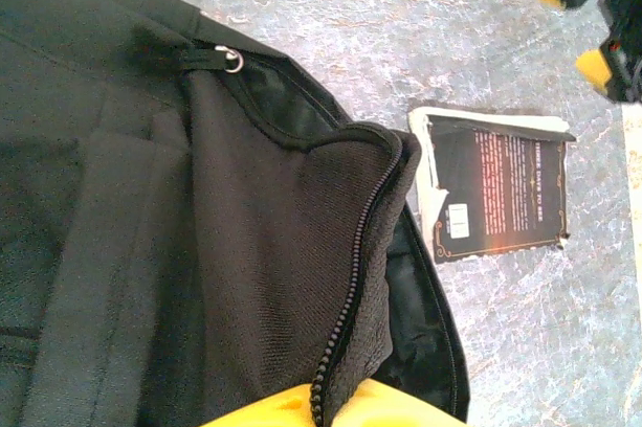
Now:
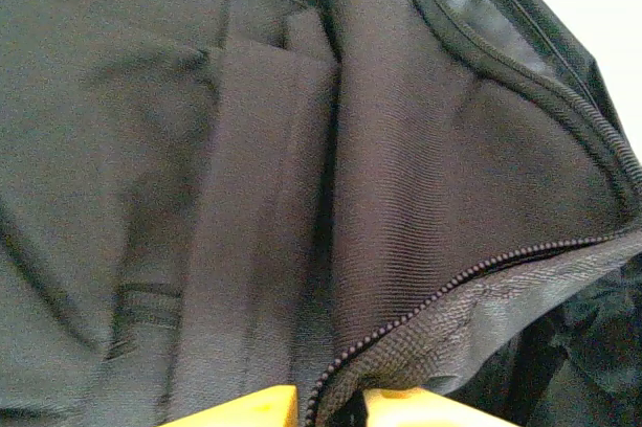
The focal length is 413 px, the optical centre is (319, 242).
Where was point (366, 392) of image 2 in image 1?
moved
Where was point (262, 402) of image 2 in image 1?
on the gripper
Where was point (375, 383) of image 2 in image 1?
on the gripper
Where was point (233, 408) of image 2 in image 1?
on the gripper
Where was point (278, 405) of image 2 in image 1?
on the gripper
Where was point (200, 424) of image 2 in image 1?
on the gripper
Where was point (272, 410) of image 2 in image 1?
on the gripper
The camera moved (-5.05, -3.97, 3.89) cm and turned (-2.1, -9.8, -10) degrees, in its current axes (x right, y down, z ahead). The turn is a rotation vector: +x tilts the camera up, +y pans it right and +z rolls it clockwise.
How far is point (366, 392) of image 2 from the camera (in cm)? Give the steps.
In image 1: it moved, so can't triangulate
Estimated depth ~ 8.1 cm
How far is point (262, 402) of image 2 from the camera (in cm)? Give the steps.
In image 1: it moves with the camera, so can't triangulate
Estimated depth ~ 7.8 cm
